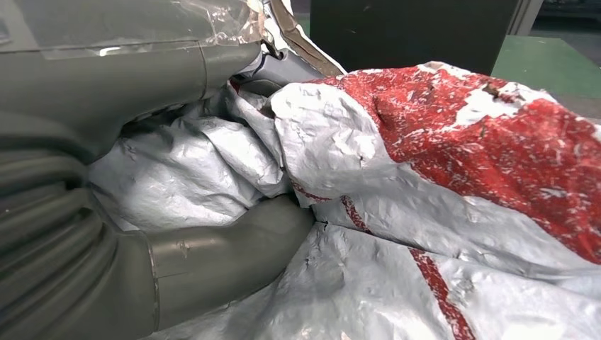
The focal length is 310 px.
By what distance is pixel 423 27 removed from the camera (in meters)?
0.218

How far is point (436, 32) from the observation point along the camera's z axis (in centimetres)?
21.8
